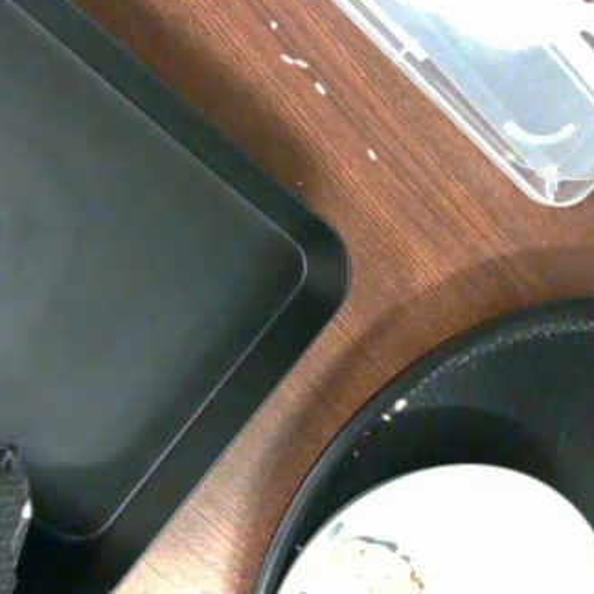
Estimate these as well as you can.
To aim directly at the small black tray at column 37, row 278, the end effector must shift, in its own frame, down.
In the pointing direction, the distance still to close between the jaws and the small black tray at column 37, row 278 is 15.3 cm.
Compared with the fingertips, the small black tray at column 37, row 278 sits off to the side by 12.1 cm left.
